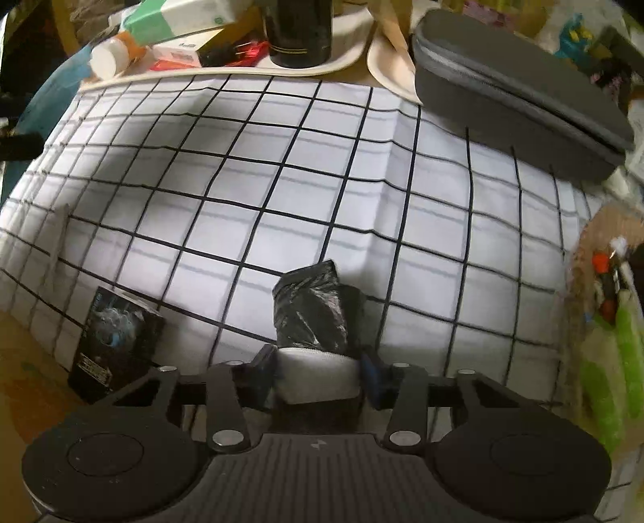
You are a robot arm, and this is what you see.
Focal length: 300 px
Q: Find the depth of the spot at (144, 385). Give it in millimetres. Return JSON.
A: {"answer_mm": 75}
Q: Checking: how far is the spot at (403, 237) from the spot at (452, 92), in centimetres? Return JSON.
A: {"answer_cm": 11.2}
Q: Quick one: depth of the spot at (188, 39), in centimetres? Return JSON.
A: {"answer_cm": 21.9}
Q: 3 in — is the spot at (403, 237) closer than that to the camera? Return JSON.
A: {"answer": false}
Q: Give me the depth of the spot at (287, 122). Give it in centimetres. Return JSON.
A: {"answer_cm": 21.8}
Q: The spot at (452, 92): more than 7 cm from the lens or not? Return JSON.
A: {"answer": true}
